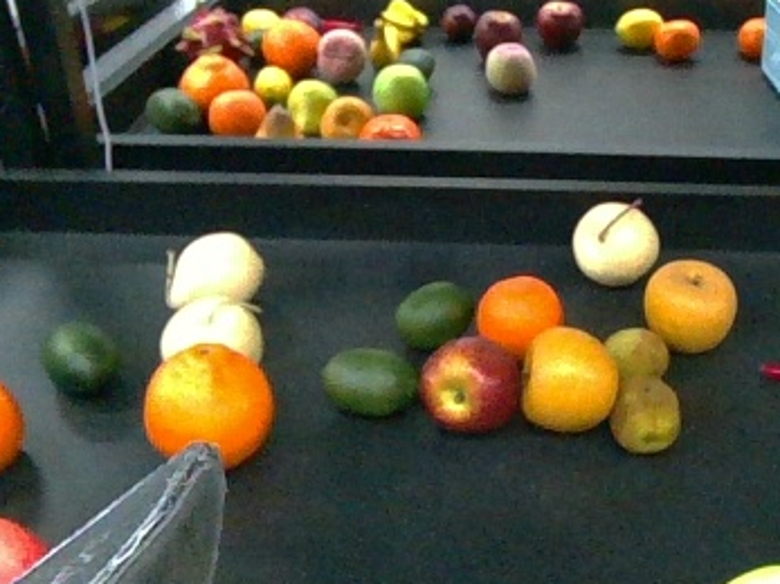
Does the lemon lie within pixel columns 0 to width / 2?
no
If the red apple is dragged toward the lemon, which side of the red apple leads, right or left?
right
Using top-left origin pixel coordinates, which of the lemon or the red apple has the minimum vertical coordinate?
the lemon
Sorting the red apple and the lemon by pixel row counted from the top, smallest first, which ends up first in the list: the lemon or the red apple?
the lemon
